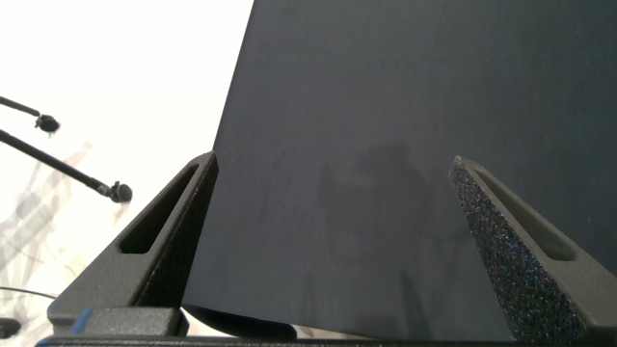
Question: Is point column 371, row 82 or is point column 514, row 320 the farther one from the camera?
Answer: point column 371, row 82

Question: what depth is point column 415, row 326 at
Report lengths in cm. Number only.
Answer: 31.1

Question: How long would a straight line from point column 541, row 219 to point column 364, row 61 be? Report lengths in cm. Number only.
Answer: 38.9

Question: What's the z-distance of point column 364, row 61 from the camera? Report lengths in cm. Number only.
Answer: 43.9

Question: For this photo, is point column 541, row 219 or point column 278, row 244 closer to the camera?
Answer: point column 541, row 219

Question: Check whether the distance from the camera to point column 584, row 232 is below 20cm. Answer yes or no.
Answer: No

